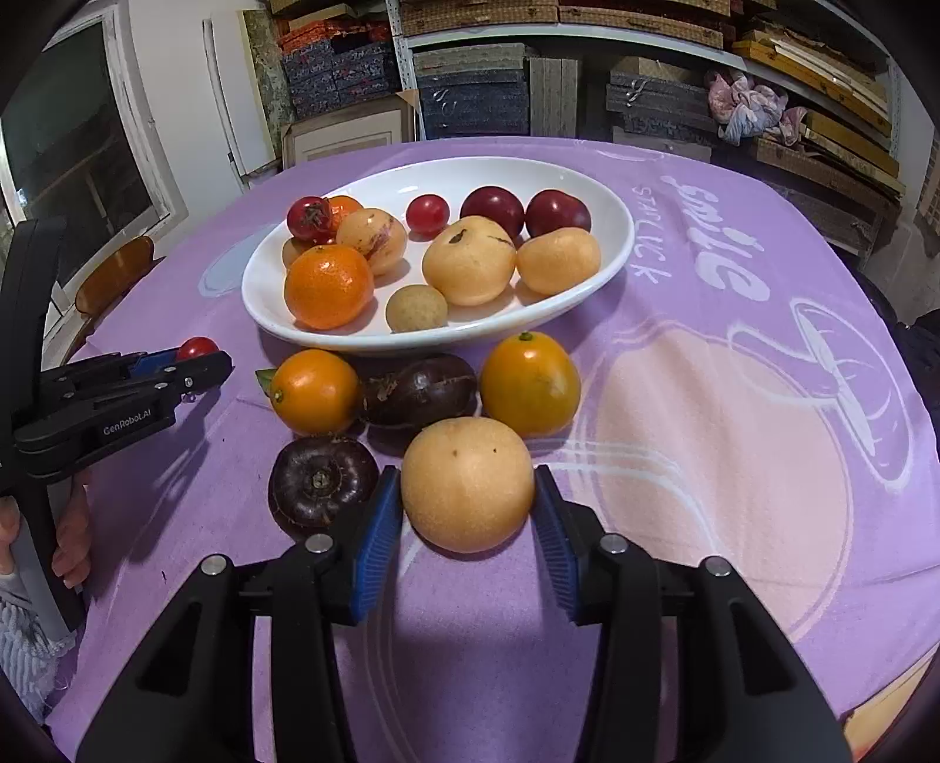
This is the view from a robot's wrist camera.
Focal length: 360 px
Q: Give your best guess for how wide the pale yellow round fruit seen at (468, 478) is. A rough figure will do.
A: approximately 4 cm
Q: Depth reading at the white plate? A rough figure will do.
A: approximately 29 cm
Q: Is the red tomato seen at (308, 215) nearer to the camera than the pale yellow round fruit seen at (468, 478), or the other way round?
A: the pale yellow round fruit
